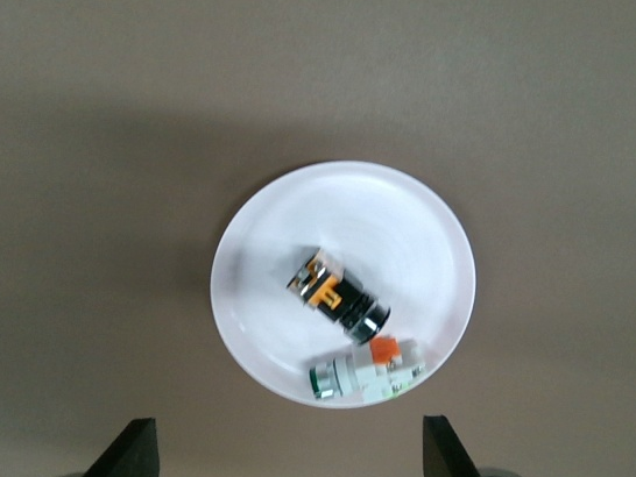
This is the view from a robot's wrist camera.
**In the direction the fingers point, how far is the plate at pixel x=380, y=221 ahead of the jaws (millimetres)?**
157

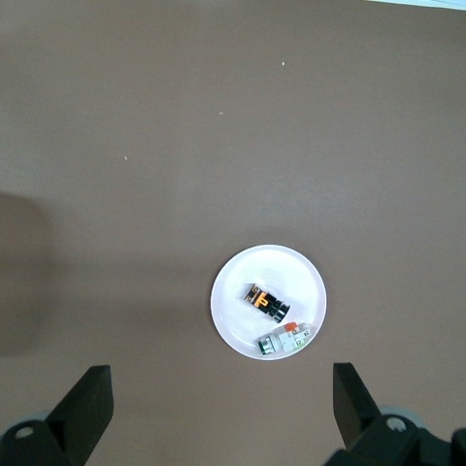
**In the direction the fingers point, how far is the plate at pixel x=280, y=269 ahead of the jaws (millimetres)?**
441

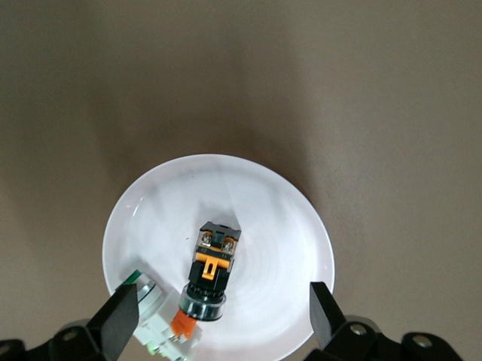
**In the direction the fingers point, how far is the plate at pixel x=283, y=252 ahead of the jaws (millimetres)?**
68

